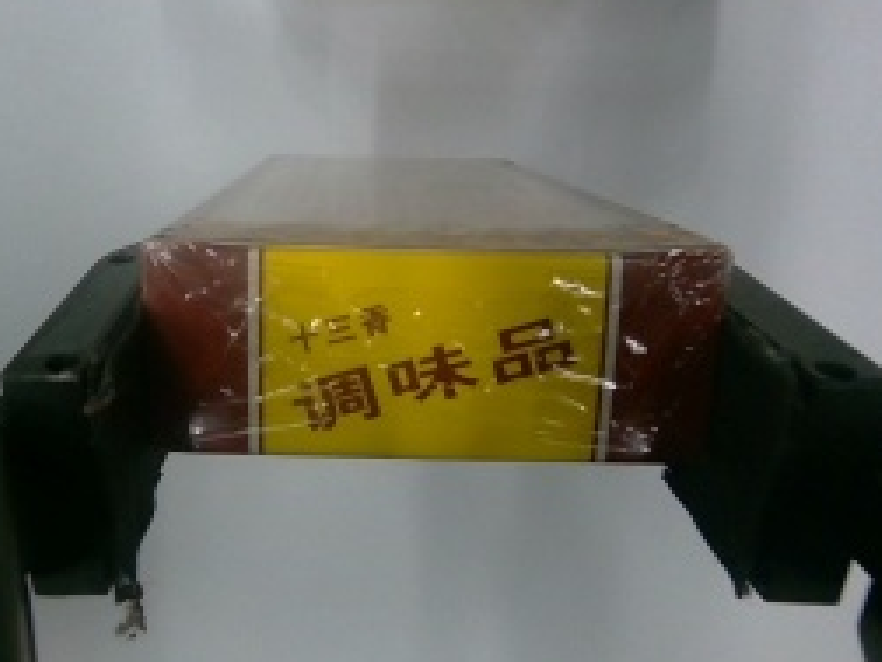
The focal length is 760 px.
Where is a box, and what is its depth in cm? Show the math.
Position in the image: (407, 306)
Endpoints: (143, 301), (717, 316)
Size in pixels = sqrt((717 - 143)**2 + (316 - 301)**2) = 574 px
Actual size ~ 5.9 cm
Distance from the camera = focal length * actual size / size in pixels = 760 * 5.9 / 574 = 7.8 cm
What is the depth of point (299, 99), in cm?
28.5
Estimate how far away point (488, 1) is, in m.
0.279
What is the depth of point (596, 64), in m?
0.284
